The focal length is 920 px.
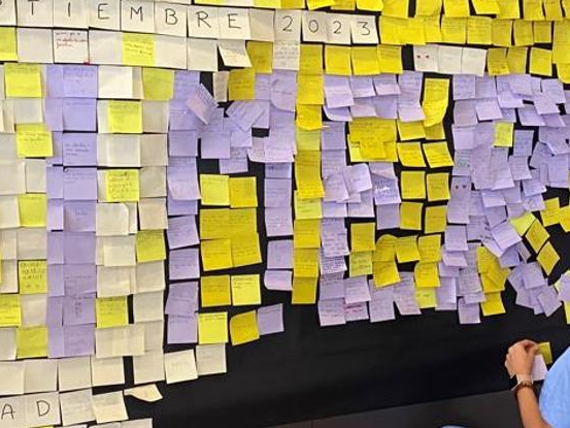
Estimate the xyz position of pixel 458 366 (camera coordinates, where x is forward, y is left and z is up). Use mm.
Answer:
(2900, -554, -487)

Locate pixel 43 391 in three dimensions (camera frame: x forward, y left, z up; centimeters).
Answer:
(238, 62, -45)

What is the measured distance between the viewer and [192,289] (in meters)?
2.51

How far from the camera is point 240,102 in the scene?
248 centimetres

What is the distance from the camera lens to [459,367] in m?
2.90

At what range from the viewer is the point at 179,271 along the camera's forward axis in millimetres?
2484

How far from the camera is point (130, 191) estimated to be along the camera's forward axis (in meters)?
2.38

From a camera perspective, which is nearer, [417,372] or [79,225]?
[79,225]

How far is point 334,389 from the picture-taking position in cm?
272

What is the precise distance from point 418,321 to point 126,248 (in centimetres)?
96

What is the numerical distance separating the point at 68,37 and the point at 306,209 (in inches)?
31.3

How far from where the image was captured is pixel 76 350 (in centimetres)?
240

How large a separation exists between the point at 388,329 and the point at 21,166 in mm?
1180

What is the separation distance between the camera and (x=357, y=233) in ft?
8.79

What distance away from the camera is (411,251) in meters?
2.78

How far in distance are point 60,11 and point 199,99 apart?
0.41 meters

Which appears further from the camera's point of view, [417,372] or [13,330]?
[417,372]

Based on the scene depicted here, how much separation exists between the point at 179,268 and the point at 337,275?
48 centimetres

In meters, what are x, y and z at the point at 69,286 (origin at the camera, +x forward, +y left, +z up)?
(2.38, 0.55, -0.18)

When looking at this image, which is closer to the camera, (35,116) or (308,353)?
(35,116)

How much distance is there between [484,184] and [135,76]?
1.15 m
